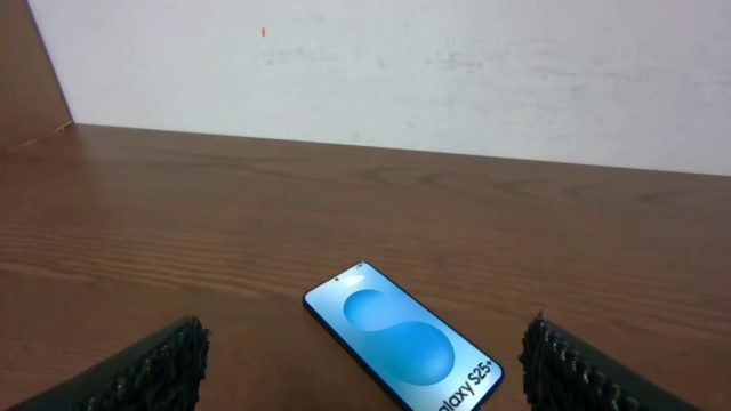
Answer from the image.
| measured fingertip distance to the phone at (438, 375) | 19.1 cm. |
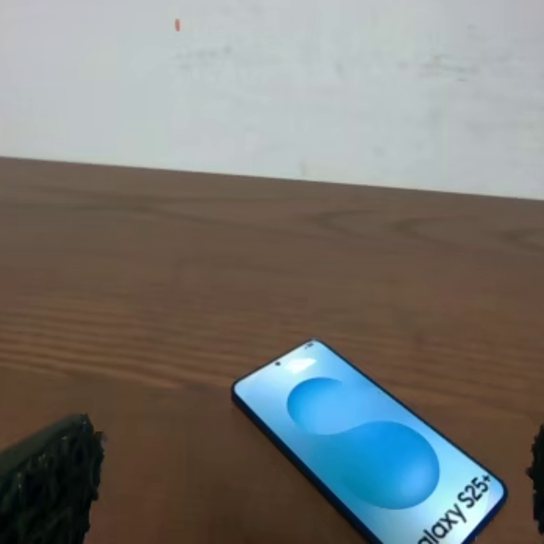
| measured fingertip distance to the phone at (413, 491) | 19.2 cm. |
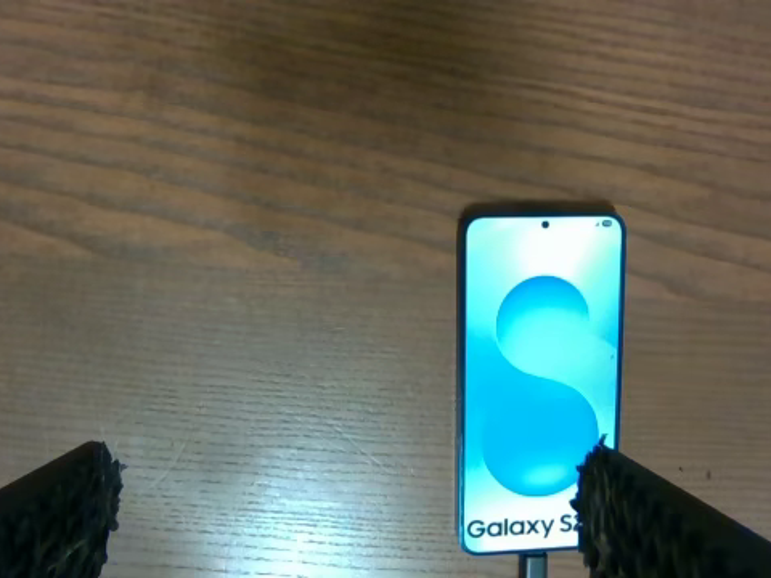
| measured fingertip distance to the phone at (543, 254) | 16.6 cm. |
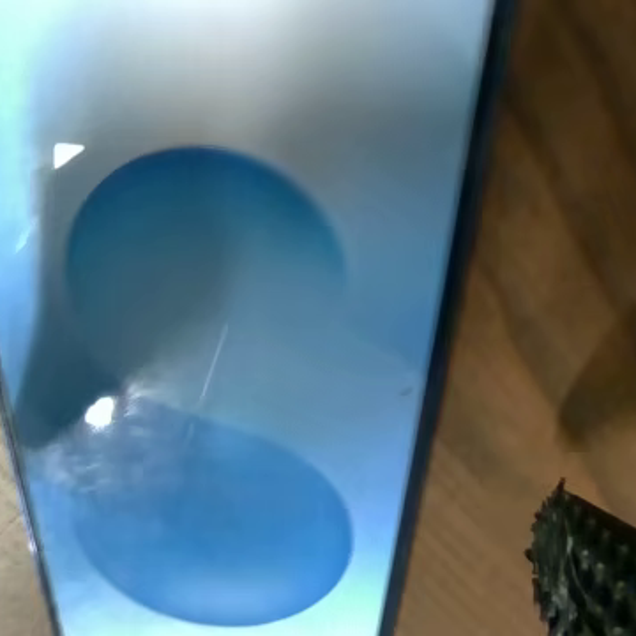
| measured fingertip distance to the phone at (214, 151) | 5.9 cm. |
